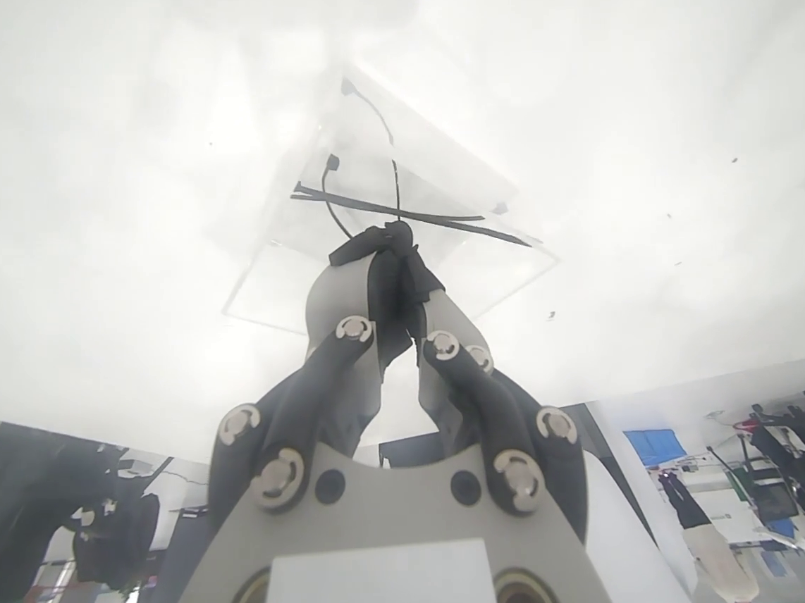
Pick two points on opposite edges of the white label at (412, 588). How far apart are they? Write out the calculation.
True size: about 3.4 cm
Edge pixels: (268, 588), (493, 588)
Apparent size = 493 - 268 = 225 px
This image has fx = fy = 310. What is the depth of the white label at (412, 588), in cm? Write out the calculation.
Depth = focal length * true size / apparent size = 310 * 3.4 / 225 = 4.7 cm
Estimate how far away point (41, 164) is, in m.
0.12
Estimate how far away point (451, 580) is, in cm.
4.8
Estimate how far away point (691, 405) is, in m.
2.42
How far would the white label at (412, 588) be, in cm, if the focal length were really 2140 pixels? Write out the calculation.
Depth = focal length * true size / apparent size = 2140 * 3.4 / 225 = 32.3 cm
